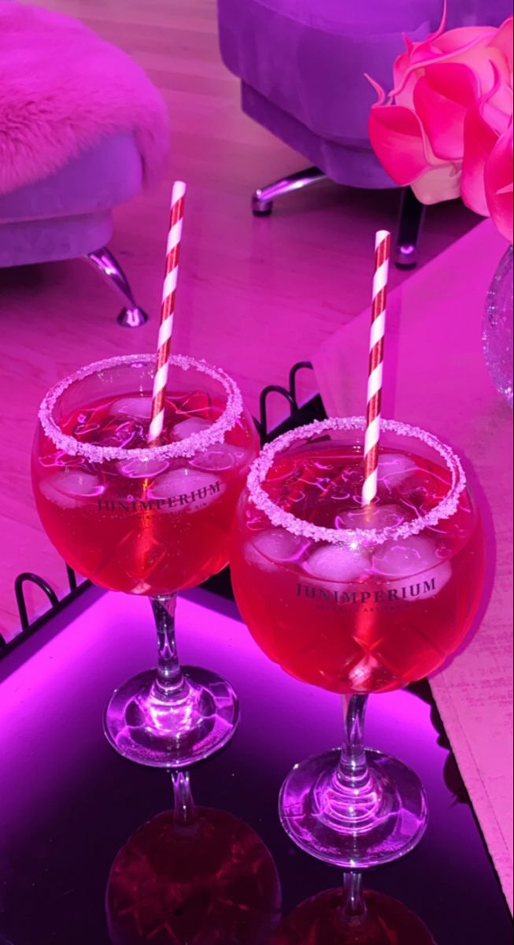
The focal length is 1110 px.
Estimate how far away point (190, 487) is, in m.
0.710
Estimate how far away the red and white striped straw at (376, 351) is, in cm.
63.4
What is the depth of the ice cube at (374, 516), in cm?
65.8
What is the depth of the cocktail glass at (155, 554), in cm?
75.0
